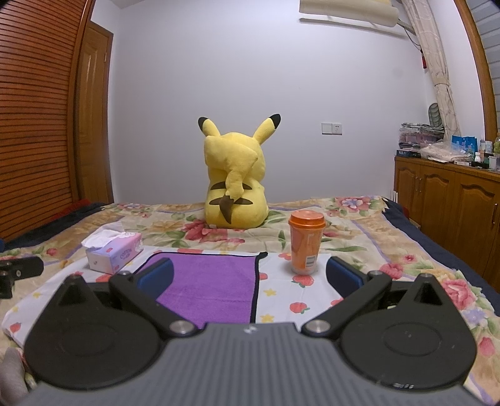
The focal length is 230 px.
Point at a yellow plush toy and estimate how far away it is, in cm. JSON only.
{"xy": [235, 203], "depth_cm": 79.9}
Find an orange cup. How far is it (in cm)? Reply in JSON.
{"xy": [308, 224], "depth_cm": 46.0}
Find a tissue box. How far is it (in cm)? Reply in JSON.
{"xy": [110, 258], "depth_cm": 45.7}
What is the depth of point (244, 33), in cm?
152.7
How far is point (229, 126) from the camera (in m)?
1.74
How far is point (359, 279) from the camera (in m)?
0.09
